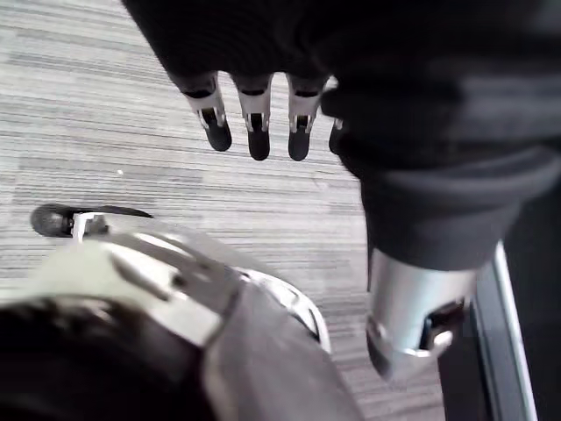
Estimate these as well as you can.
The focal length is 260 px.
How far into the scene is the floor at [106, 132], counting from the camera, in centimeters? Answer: Estimated at 54.6cm.
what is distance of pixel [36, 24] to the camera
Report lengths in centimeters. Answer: Around 55.5cm.
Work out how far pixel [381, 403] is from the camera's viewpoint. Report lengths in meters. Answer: I'd estimate 0.552m.
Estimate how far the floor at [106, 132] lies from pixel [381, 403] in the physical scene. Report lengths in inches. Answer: Best guess: 31.3in.
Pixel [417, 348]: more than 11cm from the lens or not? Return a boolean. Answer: False
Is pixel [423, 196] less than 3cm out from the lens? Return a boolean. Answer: False
